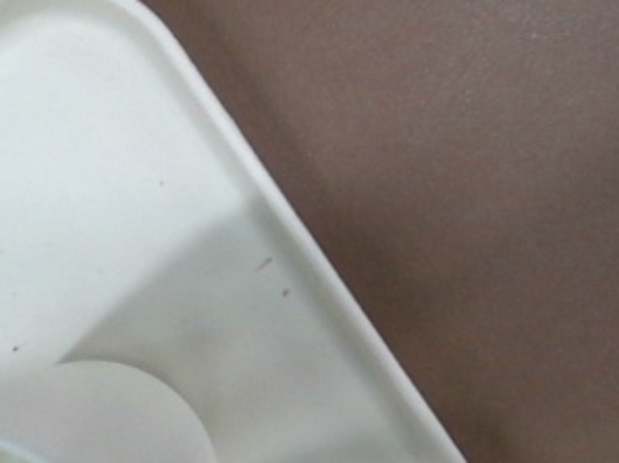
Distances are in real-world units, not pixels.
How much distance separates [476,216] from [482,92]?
0.028m

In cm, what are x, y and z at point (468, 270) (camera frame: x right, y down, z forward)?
(3.7, 0.9, 19.0)

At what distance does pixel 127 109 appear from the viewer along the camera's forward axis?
7.29 inches

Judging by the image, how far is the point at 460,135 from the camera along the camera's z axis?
7.36 inches

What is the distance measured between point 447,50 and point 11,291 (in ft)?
0.387

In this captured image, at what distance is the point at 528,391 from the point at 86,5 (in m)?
0.136

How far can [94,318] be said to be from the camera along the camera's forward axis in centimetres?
19.2

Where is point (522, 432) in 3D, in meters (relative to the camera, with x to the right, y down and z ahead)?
(0.050, 0.048, 0.193)

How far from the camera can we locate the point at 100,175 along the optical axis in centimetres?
18.7

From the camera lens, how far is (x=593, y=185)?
187mm

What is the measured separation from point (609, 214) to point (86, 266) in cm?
12.2

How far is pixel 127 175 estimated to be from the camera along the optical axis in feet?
0.614

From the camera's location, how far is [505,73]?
0.185 m

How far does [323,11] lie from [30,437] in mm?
113

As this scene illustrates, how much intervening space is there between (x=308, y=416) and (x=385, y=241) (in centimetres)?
4.5

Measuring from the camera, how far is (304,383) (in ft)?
0.628

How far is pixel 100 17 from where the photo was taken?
18.1 cm

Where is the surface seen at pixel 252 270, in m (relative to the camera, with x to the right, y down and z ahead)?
(-0.014, 0.009, 0.189)
